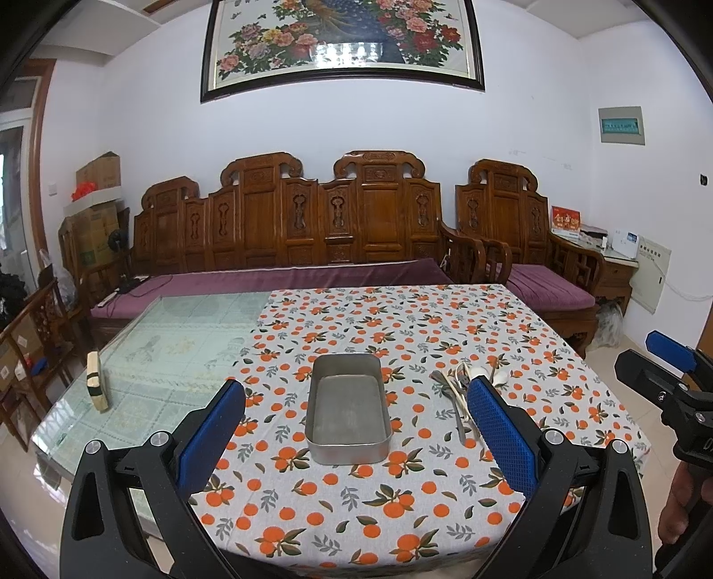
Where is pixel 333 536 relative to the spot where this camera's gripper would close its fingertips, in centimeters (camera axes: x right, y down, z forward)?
(-2.8, 25.3, 11.6)

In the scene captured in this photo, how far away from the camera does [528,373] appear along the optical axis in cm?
50.2

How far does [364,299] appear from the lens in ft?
2.801

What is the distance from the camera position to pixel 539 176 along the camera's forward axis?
4.605 ft

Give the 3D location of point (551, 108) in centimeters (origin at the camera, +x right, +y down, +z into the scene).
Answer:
(140.3, -139.2, 119.7)

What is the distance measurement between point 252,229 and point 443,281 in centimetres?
111.4

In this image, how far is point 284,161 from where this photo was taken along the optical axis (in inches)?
55.23

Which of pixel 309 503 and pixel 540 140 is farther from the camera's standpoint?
pixel 540 140

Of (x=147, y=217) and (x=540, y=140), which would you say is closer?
(x=540, y=140)

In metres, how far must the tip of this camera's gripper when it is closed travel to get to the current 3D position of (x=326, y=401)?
0.369

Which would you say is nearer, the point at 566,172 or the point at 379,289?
the point at 379,289

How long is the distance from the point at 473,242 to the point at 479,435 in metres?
0.837

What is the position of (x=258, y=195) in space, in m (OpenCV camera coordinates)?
(-0.577, -0.639, 1.464)

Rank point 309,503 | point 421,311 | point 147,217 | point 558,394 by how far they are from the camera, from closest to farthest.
point 309,503 < point 558,394 < point 421,311 < point 147,217

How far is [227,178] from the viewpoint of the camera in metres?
1.426

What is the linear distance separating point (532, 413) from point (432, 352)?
0.264 m

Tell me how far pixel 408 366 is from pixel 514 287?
854 millimetres

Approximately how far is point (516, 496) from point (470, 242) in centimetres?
97.7

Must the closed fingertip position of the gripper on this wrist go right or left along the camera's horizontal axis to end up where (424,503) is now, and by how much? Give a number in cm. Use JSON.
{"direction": "right", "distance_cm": 9.2}

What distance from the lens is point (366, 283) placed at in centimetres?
125.0

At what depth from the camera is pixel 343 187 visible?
146.4 centimetres

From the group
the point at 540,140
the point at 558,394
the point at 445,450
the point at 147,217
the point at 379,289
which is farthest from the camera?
the point at 147,217

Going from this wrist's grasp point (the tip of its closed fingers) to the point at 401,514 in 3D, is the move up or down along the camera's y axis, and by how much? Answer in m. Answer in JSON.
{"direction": "down", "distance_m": 0.238}

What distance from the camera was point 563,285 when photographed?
1157mm

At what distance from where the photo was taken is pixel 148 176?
1392mm

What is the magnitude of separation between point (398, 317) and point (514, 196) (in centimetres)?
134.2

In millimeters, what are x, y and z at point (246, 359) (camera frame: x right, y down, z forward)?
(-250, 129, 580)
